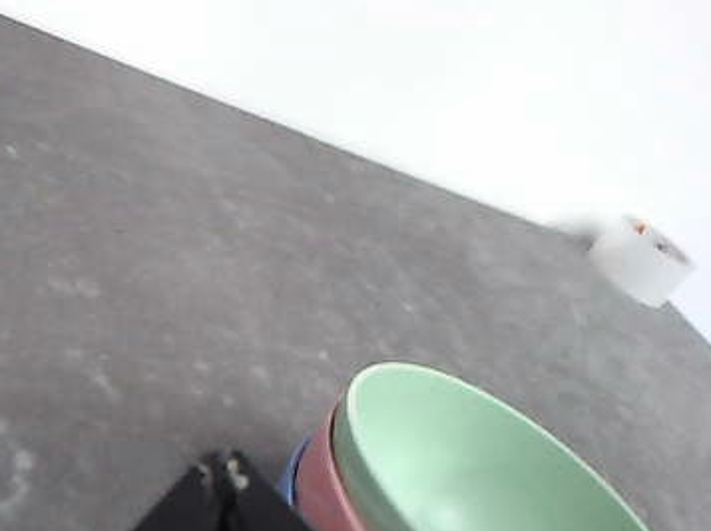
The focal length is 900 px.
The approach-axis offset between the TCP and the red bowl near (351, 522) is 0.15 m.
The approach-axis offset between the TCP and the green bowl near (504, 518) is 0.24 m.
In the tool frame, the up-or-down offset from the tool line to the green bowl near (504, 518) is 0.17 m down.
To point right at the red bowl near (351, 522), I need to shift 0.04 m right and 0.11 m down.
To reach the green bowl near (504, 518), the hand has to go right.
